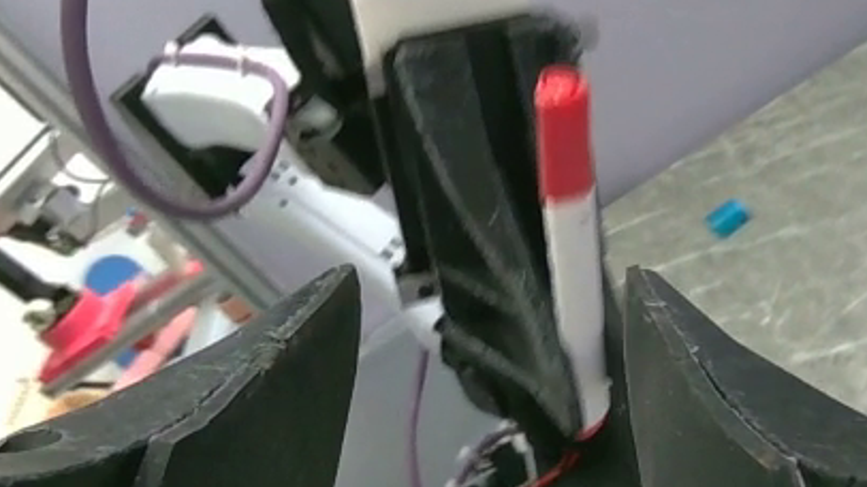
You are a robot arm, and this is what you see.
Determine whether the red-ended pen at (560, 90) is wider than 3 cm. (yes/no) No
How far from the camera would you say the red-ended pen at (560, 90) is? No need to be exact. 19 cm
